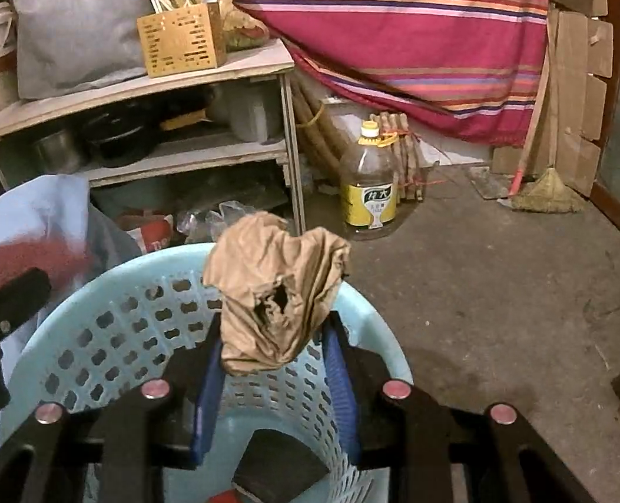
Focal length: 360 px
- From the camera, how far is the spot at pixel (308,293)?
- approx. 10.6 cm
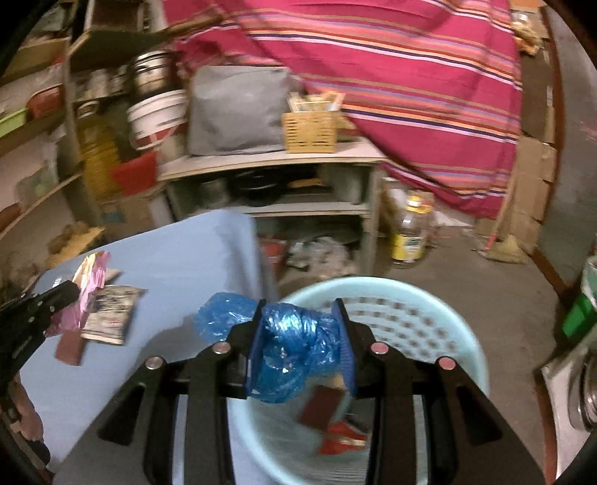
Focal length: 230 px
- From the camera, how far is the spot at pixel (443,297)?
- approx. 83.9 cm
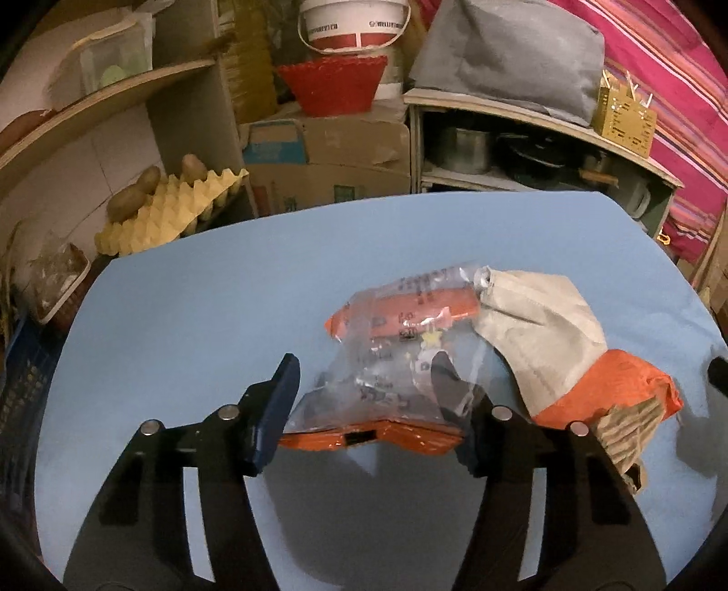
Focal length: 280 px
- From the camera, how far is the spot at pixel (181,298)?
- approx. 19.2 cm
